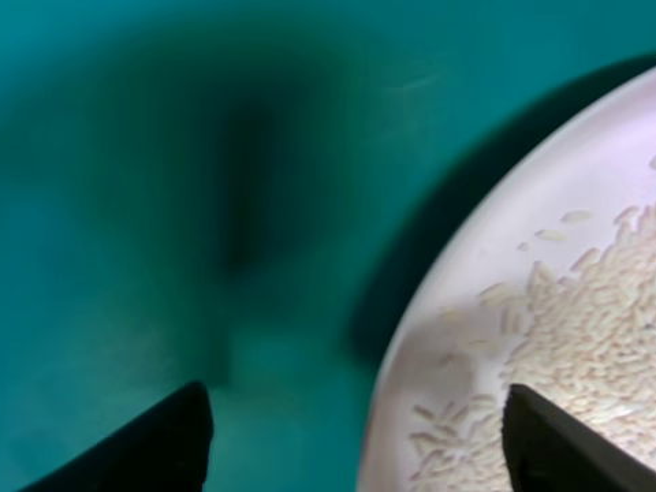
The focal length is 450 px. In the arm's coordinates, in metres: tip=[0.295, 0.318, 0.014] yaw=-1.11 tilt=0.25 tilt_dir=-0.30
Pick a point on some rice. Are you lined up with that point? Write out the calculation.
Rice: pixel (655, 349)
Where the gripper would land: (342, 365)
Error right in the image: about 0.076 m
Error up in the image: about 0.006 m
Image right, in the arm's axes = (cos(yaw), sin(yaw)) = (cos(-1.11), sin(-1.11)) = (0.445, -0.896)
Image up, in the arm's axes = (-sin(yaw), cos(yaw)) = (0.896, 0.445)
Move = error right * image right + error up * image up = 0.076 * (0.445, -0.896) + 0.006 * (0.896, 0.445) = (0.039, -0.065) m
Target = tip + move = (0.295, 0.318) + (0.039, -0.065) = (0.334, 0.253) m
Distance to move = sqrt(0.039^2 + (-0.065)^2) = 0.076 m
Lined up (within 0.02 m)? 0.076 >= 0.02, so no
